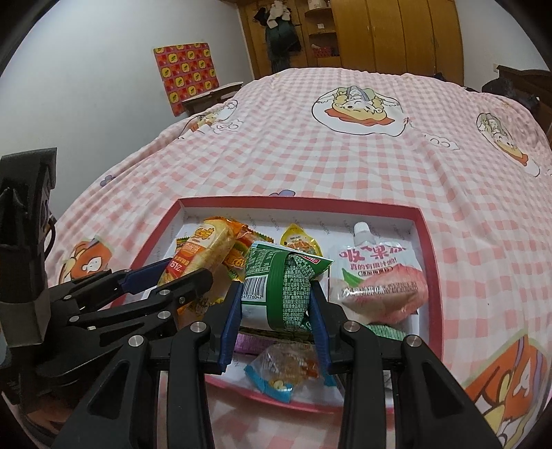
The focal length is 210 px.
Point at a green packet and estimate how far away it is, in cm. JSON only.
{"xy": [281, 282], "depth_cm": 10.4}
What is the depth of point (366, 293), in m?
0.124
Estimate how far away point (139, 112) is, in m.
1.319
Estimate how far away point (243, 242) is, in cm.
19.3
